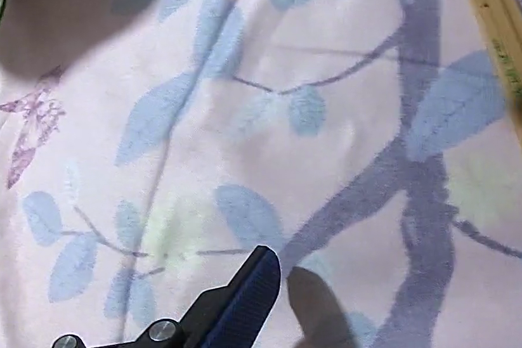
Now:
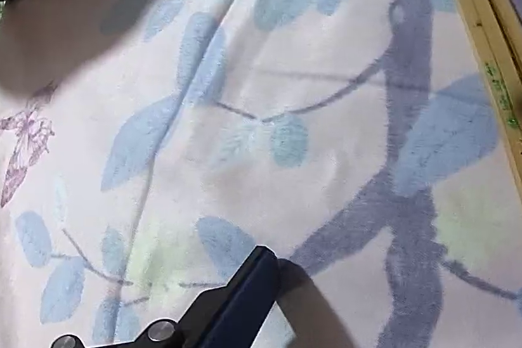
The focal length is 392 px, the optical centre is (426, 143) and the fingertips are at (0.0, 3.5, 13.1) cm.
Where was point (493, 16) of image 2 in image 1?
out of view
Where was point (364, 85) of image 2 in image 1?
[378, 60]
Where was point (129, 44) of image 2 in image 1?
[142, 24]
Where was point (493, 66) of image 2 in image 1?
[500, 43]
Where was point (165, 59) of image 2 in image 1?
[181, 37]
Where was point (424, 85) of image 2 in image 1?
[434, 60]
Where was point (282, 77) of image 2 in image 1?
[299, 52]
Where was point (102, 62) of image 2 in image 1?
[114, 43]
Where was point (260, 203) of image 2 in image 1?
[279, 170]
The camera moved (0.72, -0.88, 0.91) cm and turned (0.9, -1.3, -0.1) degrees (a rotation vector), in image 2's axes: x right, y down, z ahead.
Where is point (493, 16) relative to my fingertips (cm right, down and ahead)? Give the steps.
Match in image 1: out of view, so can't triangulate
Depth ≈ 14.5 cm
Right of the camera ≈ 2.6 cm
Down from the camera ≈ -4.9 cm
From the fingertips = (right, down, depth) - fingertips = (2.6, -4.9, 14.5) - (0.0, 3.5, 13.1) = (2.6, -8.4, 1.4) cm
Between the fingers? no
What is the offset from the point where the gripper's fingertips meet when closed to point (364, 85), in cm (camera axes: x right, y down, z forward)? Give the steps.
Match in image 1: (378, 60)
Lens distortion: small
Corrected for the turn = (378, 60) rotated by (-0.9, 1.3, 0.1) degrees = (387, 67)
Disparity in x = 387 - 364 = 23 px
Pixels from centre = 387 - 426 = -39 px
Depth = (focal length * move right - pixels from centre * move ahead) / disparity = (392 * 0.72 - (-39) * 0.91) / 23 = (282.24 - (-35.49)) / 23 = 317.73 / 23 = 13.8 cm
Right of the camera = (x - centre x) * depth / focal length = (364 - 426) * 13.8 / 392 = -2.2 cm
Down from the camera = (y - centre y) * depth / focal length = (85 - 143) * 13.8 / 392 = -2.0 cm
From the fingertips = (right, down, depth) - fingertips = (-2.2, -2.0, 13.8) - (0.0, 3.5, 13.1) = (-2.2, -5.5, 0.7) cm
Between the fingers? no
